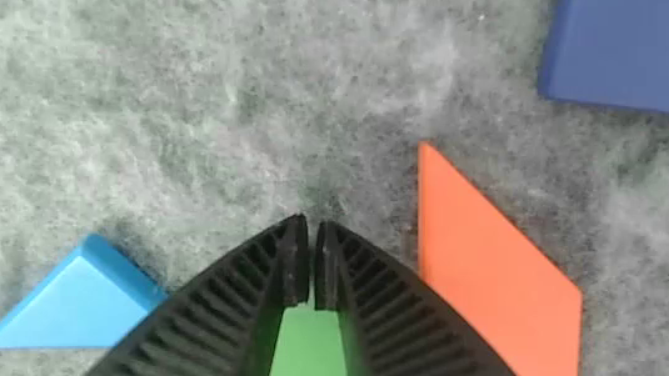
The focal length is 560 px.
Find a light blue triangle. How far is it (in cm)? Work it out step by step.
Pixel: (69, 300)
Edge pixels: (39, 284), (101, 347)
Size in pixels = √((101 - 39)² + (347 - 284)²) = 88 px
Actual size ≈ 1.9 cm
Distance from the camera = focal length × actual size / size in pixels = 560 × 1.9 / 88 = 12.1 cm
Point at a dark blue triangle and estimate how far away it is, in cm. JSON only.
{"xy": [644, 21], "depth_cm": 10.8}
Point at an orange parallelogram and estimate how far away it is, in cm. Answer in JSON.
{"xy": [494, 284], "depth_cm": 11.9}
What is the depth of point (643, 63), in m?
0.110
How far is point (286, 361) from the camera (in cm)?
13.0
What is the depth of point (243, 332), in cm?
9.1
